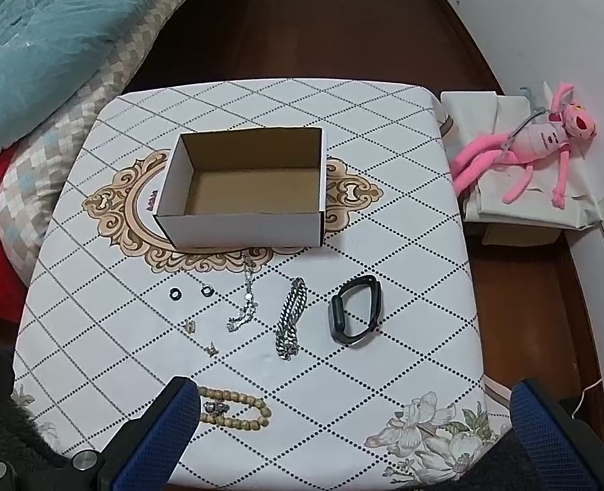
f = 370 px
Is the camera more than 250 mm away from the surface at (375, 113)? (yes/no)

yes

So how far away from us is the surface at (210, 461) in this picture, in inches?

approximately 12.2 in

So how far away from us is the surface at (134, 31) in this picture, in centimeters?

approximately 70.3 cm

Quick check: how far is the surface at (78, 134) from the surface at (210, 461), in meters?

approximately 0.570 m

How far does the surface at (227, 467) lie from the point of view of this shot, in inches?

approximately 12.1 in

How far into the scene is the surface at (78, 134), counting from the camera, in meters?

approximately 0.559 m

